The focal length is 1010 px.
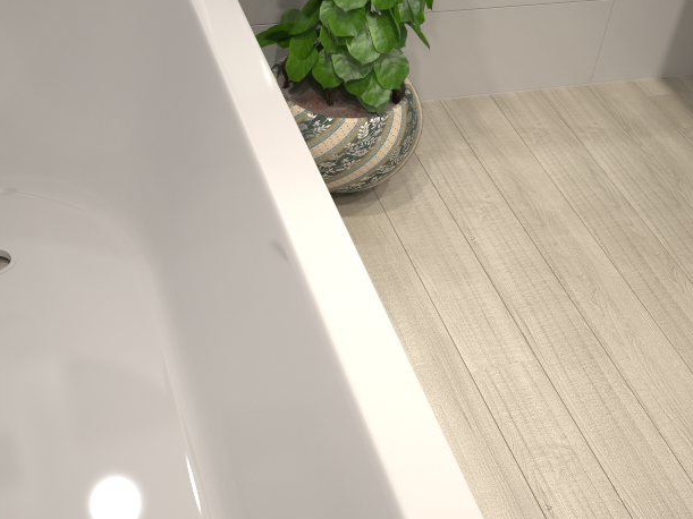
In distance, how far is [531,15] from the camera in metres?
2.76

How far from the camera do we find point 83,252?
222 cm

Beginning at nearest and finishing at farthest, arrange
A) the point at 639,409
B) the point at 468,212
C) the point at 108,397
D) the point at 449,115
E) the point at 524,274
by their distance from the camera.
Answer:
the point at 108,397
the point at 639,409
the point at 524,274
the point at 468,212
the point at 449,115

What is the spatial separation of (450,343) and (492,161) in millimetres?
695

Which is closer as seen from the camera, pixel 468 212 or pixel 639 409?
pixel 639 409

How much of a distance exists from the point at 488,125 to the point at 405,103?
0.51 m

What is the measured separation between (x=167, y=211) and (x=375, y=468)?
1.12 meters

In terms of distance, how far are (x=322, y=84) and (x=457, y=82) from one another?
689 millimetres

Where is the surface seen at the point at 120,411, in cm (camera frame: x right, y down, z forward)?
(-42, 29, 190)

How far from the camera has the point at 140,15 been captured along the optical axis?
2.00m

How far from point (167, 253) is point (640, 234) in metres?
1.18

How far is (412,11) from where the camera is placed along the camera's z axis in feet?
7.27

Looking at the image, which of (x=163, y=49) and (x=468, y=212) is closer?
(x=163, y=49)

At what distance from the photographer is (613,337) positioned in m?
2.22

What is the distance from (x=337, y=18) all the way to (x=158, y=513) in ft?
3.55

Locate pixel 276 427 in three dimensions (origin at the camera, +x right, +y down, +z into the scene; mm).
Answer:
(-101, 242, 1445)

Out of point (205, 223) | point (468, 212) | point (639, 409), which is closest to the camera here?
point (205, 223)

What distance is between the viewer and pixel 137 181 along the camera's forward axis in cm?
220

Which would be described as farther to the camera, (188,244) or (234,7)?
(188,244)

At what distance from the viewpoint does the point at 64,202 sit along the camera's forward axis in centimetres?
233

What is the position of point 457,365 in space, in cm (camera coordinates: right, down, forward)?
(23, 22, 211)

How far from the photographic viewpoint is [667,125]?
288cm

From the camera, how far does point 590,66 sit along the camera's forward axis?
2948 mm
